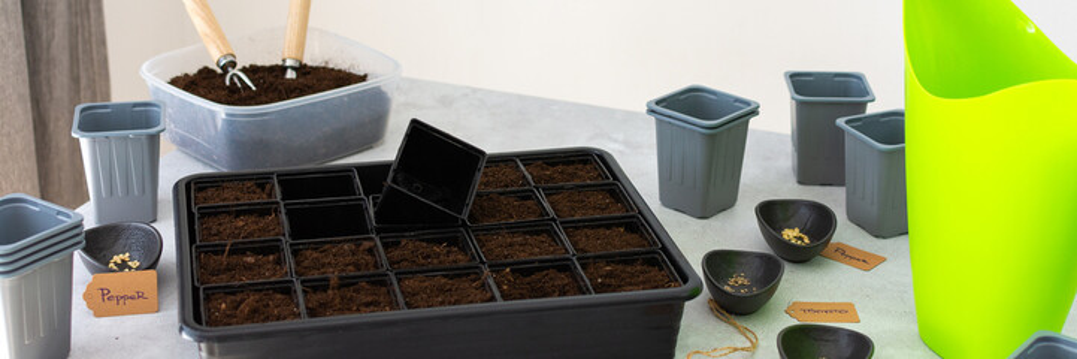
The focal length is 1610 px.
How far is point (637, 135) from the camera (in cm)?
165.9
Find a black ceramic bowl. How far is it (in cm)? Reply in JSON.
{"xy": [750, 269], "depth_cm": 134.0}
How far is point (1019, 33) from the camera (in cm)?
122.4
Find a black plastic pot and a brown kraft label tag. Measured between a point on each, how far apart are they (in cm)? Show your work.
Black plastic pot: at (430, 177), depth ≈ 130.5 cm
Brown kraft label tag: at (121, 293), depth ≈ 126.2 cm
Offset across the image ≈ 25.7 cm
Depth offset = 130.5 − 126.2 = 4.3 cm
Straight-line distance = √(offset across the image² + depth offset²) = √(25.7² + 4.3²) = 26.1 cm
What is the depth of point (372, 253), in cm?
125.6
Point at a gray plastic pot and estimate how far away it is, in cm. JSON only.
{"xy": [701, 148], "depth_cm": 140.6}
